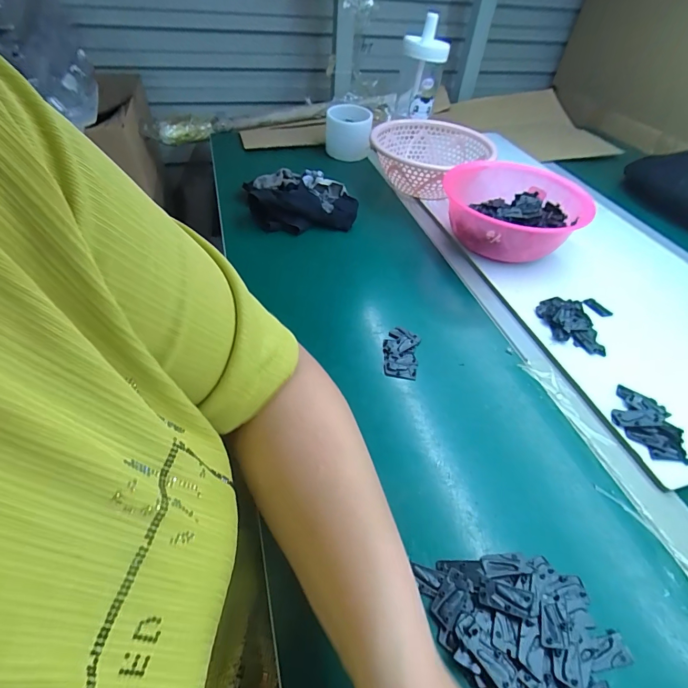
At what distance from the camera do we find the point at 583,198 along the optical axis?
52.6cm

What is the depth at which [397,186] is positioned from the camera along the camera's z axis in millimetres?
651

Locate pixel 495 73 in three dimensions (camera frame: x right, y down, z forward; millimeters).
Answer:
(404, -720, 1033)

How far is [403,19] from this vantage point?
0.951 metres

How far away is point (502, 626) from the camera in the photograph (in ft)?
0.834

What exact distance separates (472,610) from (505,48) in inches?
48.86

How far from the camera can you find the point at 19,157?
0.464 feet

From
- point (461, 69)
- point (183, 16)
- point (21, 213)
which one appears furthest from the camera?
point (461, 69)

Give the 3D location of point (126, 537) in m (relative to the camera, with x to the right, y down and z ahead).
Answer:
(-0.091, 0.081, 0.163)

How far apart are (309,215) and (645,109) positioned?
0.958 metres

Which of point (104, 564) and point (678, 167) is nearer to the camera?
point (104, 564)

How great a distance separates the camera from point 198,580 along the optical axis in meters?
0.184

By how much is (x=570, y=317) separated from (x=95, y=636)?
0.486 metres

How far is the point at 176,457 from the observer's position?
0.190m

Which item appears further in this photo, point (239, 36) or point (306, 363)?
point (239, 36)

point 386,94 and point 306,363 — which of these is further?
point 386,94

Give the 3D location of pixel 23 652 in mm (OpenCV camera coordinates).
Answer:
(-107, 103, 129)

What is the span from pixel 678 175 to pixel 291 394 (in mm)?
756

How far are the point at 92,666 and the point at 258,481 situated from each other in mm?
123

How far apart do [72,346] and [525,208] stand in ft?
1.877

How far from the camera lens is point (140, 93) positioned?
0.920 m

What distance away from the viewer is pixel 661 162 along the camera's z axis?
2.260 ft

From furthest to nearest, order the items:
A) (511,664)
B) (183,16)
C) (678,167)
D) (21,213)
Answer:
1. (183,16)
2. (678,167)
3. (511,664)
4. (21,213)
